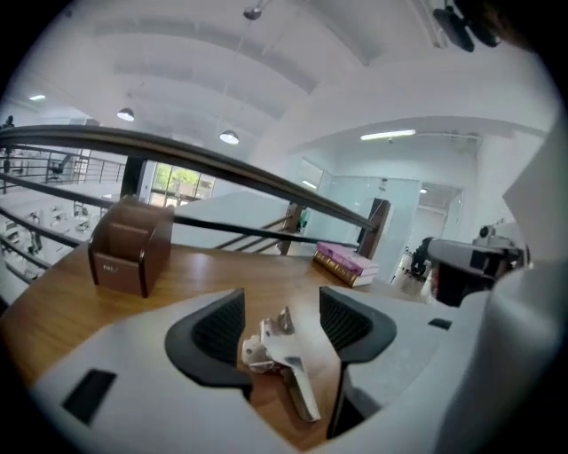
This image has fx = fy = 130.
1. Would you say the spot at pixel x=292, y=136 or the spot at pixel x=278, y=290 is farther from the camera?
spot at pixel x=292, y=136
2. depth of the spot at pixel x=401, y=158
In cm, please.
238.2
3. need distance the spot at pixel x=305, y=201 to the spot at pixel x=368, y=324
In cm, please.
60.4
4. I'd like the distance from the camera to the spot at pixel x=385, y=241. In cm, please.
260.7
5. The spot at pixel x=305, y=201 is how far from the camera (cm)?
62.3
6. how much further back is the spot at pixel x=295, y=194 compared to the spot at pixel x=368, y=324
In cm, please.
53.3
